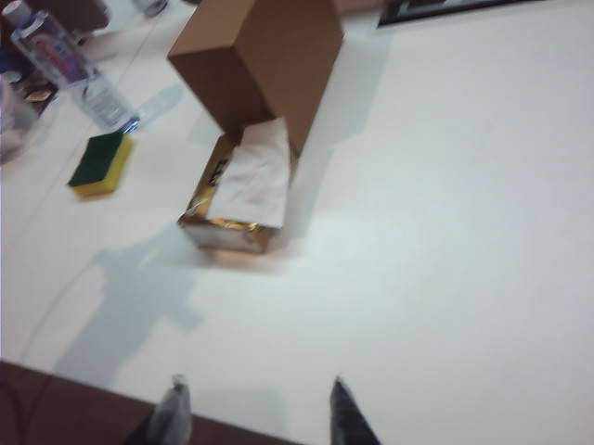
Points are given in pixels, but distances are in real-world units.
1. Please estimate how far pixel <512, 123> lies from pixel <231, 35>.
~12.4in
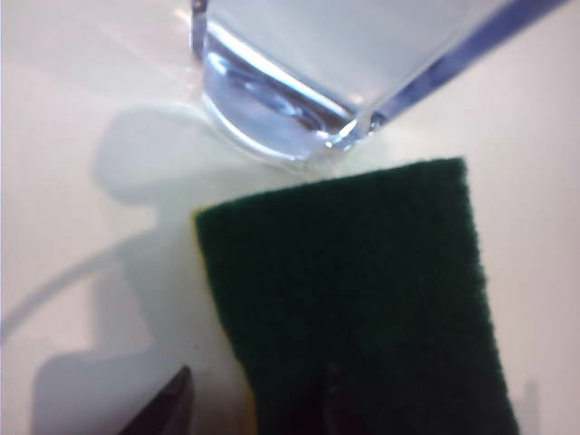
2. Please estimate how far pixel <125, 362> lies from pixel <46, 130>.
~2.5in
